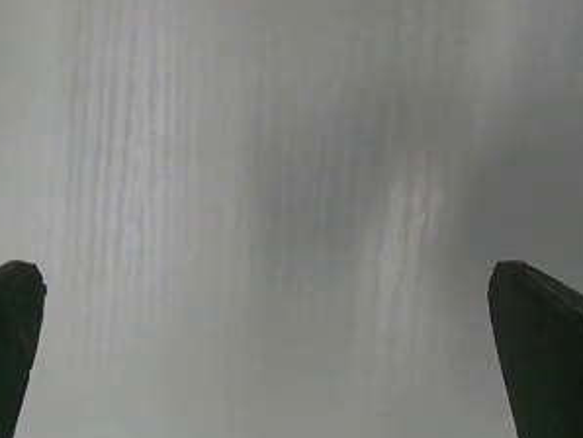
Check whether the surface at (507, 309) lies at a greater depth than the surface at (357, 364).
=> no
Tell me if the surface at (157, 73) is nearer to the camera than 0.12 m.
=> no
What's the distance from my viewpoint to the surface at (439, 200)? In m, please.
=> 0.203
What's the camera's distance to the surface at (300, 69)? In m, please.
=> 0.207
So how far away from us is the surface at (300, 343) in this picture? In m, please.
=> 0.225
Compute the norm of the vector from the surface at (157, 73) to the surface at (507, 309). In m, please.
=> 0.127
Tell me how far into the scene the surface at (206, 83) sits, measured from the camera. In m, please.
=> 0.217
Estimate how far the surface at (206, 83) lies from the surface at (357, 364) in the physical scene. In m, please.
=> 0.091
